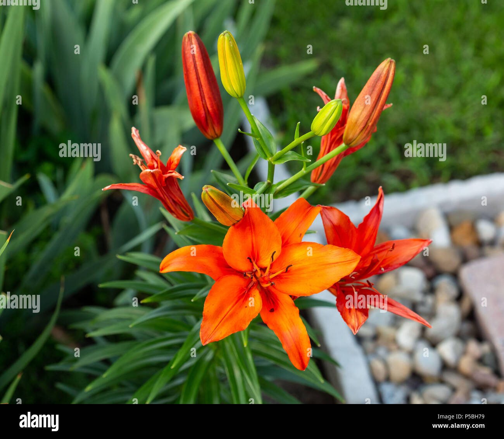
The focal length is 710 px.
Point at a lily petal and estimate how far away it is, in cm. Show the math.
Position in the image: (310, 268)
Opposite edges: (271, 279), (359, 257)
Size in pixels = sqrt((359 - 271)^2 + (279 - 257)^2) = 91 px
Actual size ≈ 6.4 cm
Depth = focal length * actual size / size in pixels = 710 * 6.4 / 91 = 49.9 cm
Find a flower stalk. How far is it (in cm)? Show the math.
Position in the image: (312, 167)
Opposite edges: (275, 191), (347, 145)
Size in pixels = sqrt((347 - 275)^2 + (191 - 145)^2) = 85 px
Actual size ≈ 6.3 cm
Depth = focal length * actual size / size in pixels = 710 * 6.3 / 85 = 52.6 cm
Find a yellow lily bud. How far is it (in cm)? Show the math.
Position in the image: (231, 65)
Opposite edges: (224, 30), (237, 97)
Size in pixels = sqrt((237 - 224)^2 + (97 - 30)^2) = 68 px
Actual size ≈ 4.9 cm
Depth = focal length * actual size / size in pixels = 710 * 4.9 / 68 = 51.2 cm
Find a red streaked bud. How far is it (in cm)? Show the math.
Position in the image: (202, 86)
Opposite edges: (189, 32), (213, 138)
Size in pixels = sqrt((213 - 189)^2 + (138 - 32)^2) = 109 px
Actual size ≈ 8.1 cm
Depth = focal length * actual size / size in pixels = 710 * 8.1 / 109 = 52.8 cm
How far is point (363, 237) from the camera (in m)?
0.537
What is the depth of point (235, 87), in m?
0.515
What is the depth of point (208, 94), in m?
0.527
